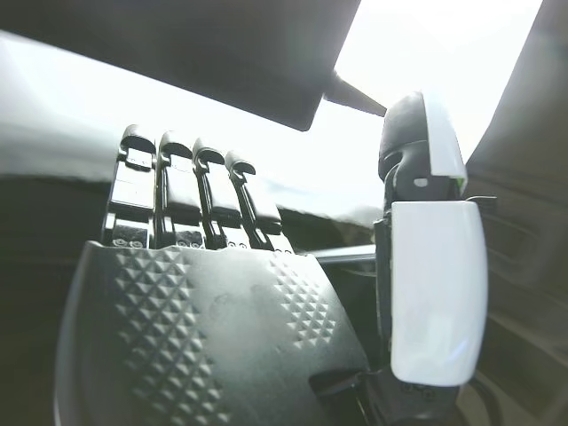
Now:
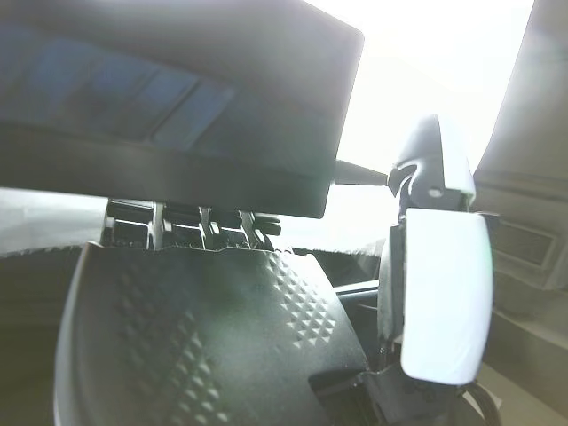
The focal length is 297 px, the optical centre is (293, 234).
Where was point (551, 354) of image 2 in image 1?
[514, 344]
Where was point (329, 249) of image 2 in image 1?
[320, 215]
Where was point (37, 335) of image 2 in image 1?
[11, 271]
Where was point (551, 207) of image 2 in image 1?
[535, 204]
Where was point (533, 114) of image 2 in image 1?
[532, 110]
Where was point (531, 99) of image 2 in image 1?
[532, 95]
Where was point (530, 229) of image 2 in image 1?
[512, 224]
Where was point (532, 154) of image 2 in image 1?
[524, 151]
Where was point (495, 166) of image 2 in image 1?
[488, 158]
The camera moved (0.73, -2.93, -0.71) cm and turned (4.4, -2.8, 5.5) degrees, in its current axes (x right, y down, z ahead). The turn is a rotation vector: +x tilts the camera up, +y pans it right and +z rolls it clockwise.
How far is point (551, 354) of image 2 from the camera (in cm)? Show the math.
In image 1: (514, 344)
Lens distortion: too large to triangulate
Estimated depth ~ 193.3 cm
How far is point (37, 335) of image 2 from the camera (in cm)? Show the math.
In image 1: (11, 271)
Lens distortion: too large to triangulate
Estimated depth ~ 46.8 cm
